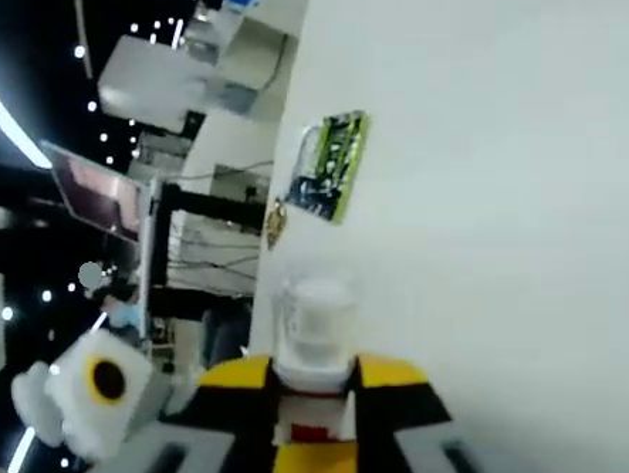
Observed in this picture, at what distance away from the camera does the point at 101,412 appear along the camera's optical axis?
0.321 ft

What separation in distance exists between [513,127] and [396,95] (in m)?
0.13

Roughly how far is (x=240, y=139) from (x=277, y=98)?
1.37m

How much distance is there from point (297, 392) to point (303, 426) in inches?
1.25

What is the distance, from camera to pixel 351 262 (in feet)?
0.85

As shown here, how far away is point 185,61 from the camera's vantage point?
365.7 centimetres

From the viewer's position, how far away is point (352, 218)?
269mm

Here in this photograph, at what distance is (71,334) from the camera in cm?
382.6

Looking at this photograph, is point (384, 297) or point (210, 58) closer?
point (384, 297)

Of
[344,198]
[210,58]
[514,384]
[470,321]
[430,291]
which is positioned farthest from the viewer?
[210,58]

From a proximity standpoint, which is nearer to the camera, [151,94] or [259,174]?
[259,174]

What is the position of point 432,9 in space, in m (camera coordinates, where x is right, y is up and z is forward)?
(0.114, 0.216, 0.206)

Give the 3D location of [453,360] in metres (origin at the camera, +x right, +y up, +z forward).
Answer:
(0.083, -0.075, 0.153)

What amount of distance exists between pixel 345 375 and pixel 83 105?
508.6 centimetres

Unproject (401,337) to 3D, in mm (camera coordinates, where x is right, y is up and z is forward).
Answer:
(60, -71, 193)

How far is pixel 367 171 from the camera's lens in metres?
0.26

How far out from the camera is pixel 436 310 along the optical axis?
173 mm

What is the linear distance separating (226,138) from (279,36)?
2.33 metres

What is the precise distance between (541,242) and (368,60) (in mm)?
270

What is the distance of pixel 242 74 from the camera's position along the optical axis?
124.32 inches

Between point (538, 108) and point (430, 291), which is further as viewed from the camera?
point (430, 291)

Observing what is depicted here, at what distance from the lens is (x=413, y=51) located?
22.6cm

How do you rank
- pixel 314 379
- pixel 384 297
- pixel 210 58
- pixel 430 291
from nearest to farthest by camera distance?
pixel 314 379, pixel 430 291, pixel 384 297, pixel 210 58
